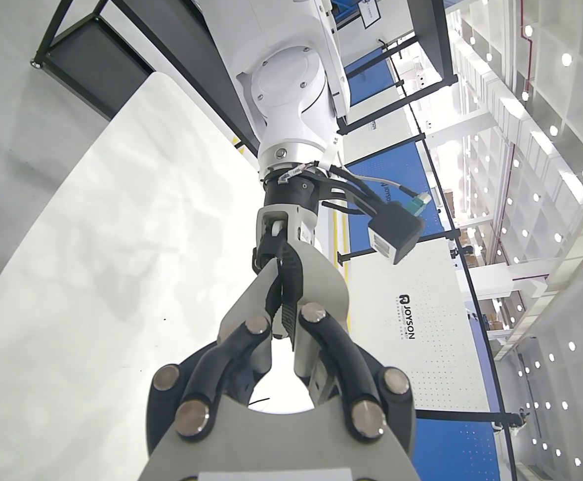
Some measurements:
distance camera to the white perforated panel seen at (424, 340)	147 centimetres
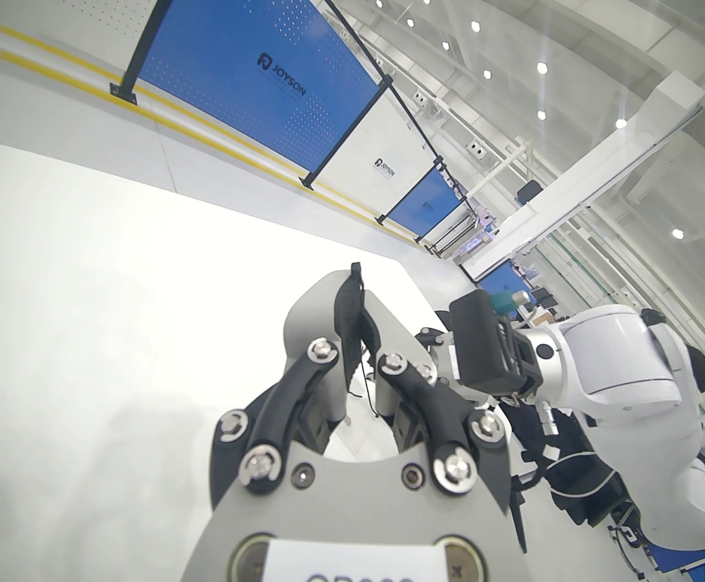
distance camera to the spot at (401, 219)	390 centimetres
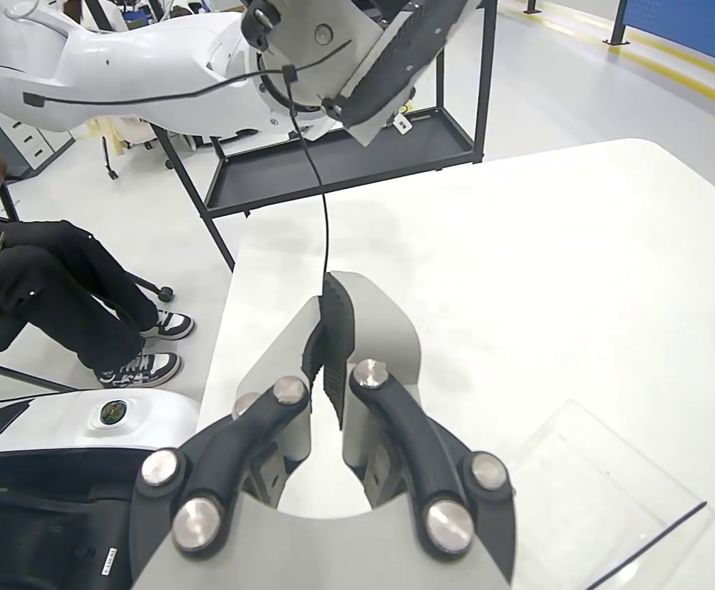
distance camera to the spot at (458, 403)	28 centimetres
